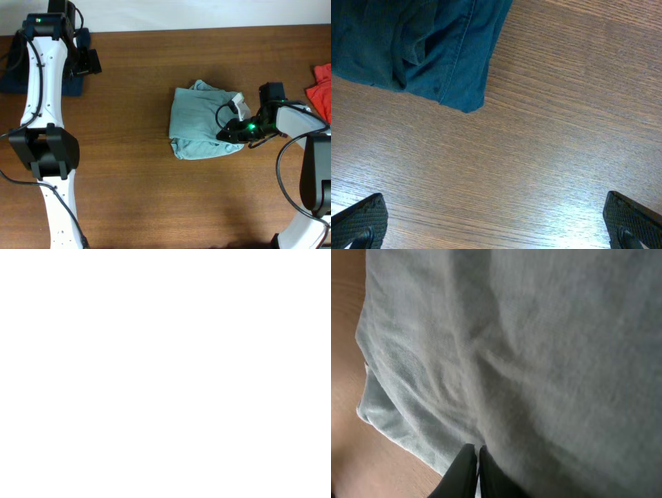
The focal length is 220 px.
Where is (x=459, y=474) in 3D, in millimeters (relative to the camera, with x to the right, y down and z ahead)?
(-11, 30, 65)

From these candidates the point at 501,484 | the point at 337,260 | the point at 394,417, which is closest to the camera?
the point at 501,484

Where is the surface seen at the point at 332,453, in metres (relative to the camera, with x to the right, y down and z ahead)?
(-0.253, 0.123, 0.321)

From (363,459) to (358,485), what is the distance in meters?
0.049

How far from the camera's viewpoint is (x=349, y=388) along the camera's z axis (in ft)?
0.803

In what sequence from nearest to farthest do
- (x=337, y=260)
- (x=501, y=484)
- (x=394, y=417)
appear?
(x=501, y=484)
(x=394, y=417)
(x=337, y=260)

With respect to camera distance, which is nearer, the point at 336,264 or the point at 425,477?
the point at 425,477

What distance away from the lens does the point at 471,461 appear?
77 mm

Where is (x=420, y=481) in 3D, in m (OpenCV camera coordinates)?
(-0.063, 0.090, 0.181)

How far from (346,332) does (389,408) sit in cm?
13.3

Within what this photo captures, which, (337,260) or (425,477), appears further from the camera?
(337,260)

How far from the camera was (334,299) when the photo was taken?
0.794 ft

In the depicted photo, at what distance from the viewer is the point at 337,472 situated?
316 mm

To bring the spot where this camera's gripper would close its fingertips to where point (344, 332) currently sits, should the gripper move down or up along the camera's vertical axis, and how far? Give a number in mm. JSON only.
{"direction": "up", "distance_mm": 81}

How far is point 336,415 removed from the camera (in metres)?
0.287

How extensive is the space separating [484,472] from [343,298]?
0.252m

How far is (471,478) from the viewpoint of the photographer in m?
0.072

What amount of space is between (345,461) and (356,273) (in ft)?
0.798

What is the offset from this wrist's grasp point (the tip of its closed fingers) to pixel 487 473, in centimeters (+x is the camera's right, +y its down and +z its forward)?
(0.6, -0.4, -2.7)

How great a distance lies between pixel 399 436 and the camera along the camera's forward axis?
0.162m

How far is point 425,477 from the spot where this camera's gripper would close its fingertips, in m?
0.106

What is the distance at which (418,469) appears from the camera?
0.180m

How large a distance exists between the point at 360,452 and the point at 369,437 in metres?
0.041

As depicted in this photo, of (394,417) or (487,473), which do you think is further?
(394,417)

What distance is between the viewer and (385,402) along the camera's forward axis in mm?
161

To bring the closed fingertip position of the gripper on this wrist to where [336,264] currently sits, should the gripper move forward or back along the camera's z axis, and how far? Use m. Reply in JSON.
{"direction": "forward", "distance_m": 0.133}

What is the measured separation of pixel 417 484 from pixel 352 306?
0.603 ft
